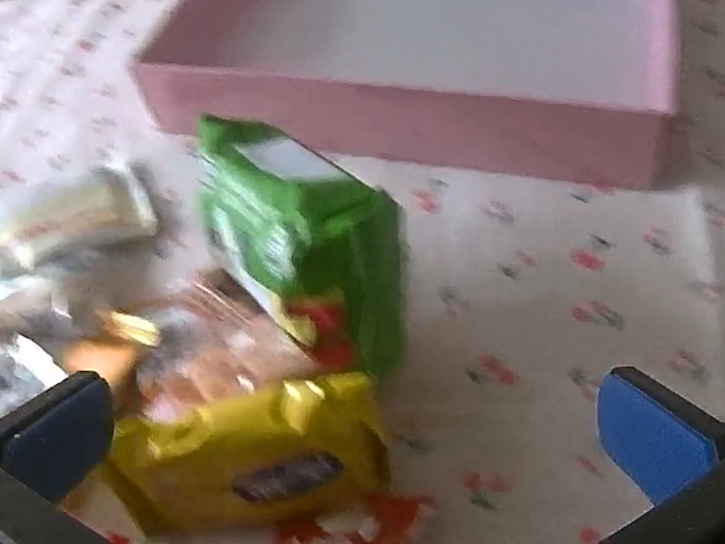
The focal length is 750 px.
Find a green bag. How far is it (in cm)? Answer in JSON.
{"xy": [302, 238], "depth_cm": 19.9}
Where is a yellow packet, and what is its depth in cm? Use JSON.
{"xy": [247, 452], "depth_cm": 20.4}
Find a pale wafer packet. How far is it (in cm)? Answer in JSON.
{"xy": [68, 213], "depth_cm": 33.2}
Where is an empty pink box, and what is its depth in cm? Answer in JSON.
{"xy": [436, 19], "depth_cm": 41.5}
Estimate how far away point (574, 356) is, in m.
0.264
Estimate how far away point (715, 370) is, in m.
0.247
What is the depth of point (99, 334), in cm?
29.0
